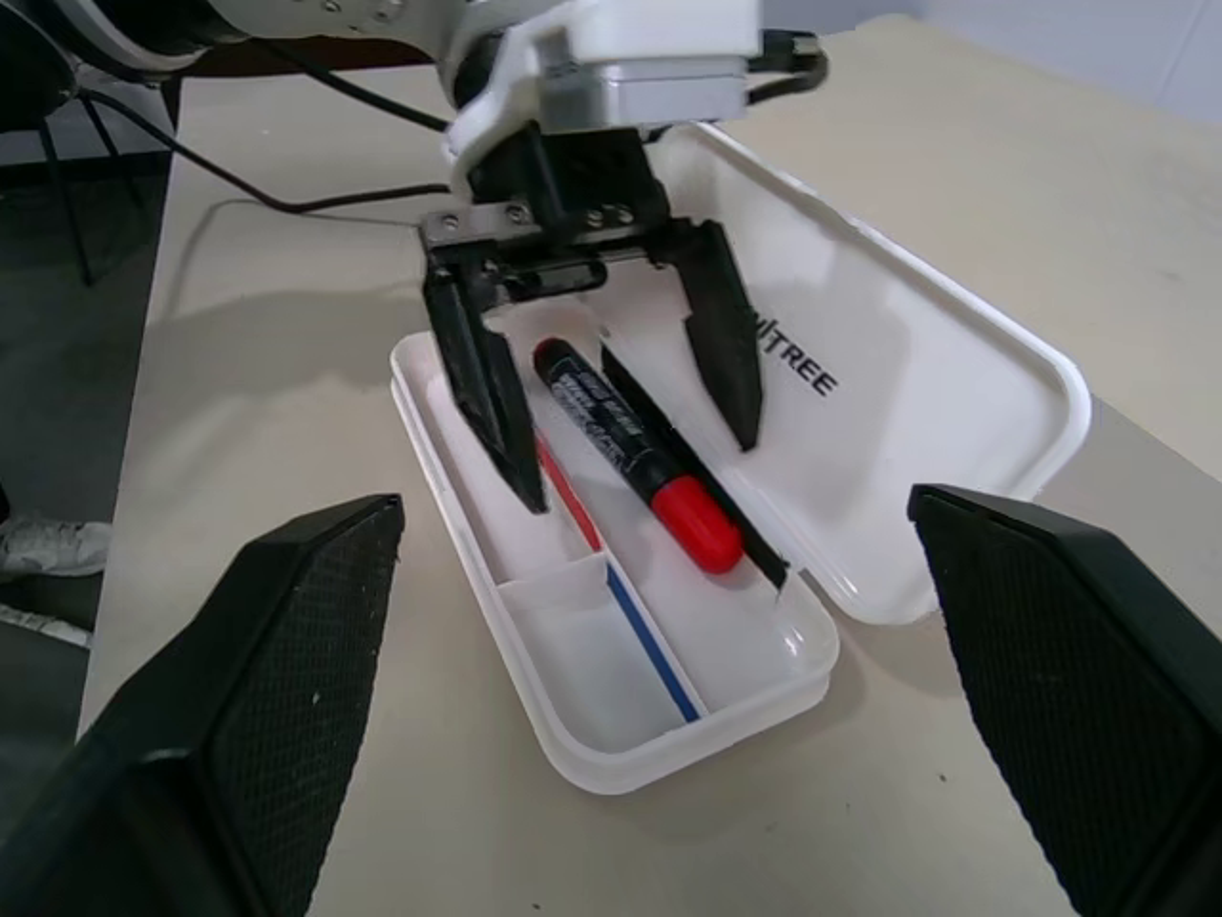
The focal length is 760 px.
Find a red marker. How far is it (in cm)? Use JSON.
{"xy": [636, 459], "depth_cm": 25.5}
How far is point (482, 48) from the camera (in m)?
0.21
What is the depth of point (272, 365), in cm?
31.8
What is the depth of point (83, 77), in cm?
26.8
